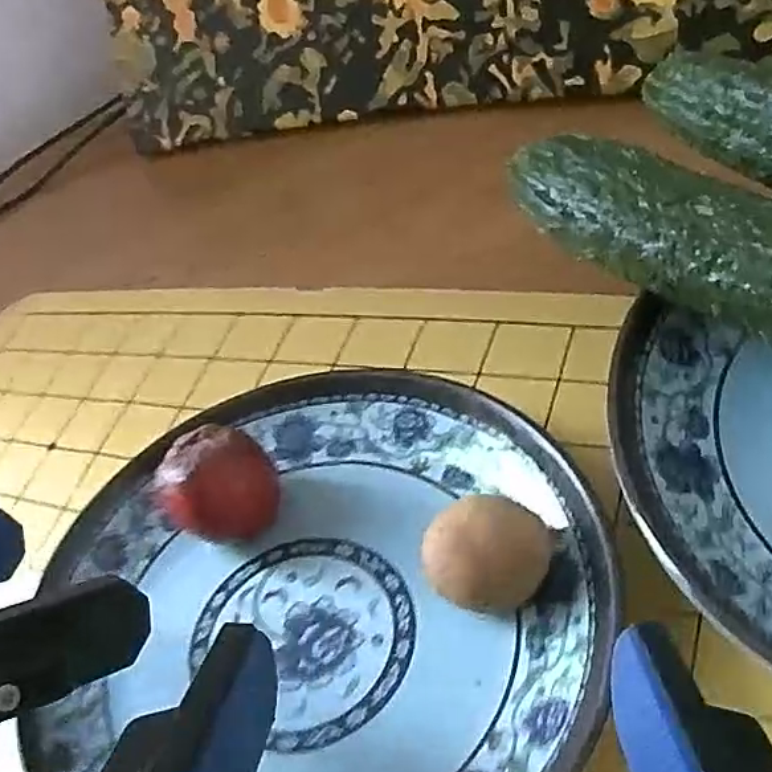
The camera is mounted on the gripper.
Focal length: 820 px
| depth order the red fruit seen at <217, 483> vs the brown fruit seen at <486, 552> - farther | The red fruit. |
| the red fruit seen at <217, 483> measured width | 3.2 centimetres. |
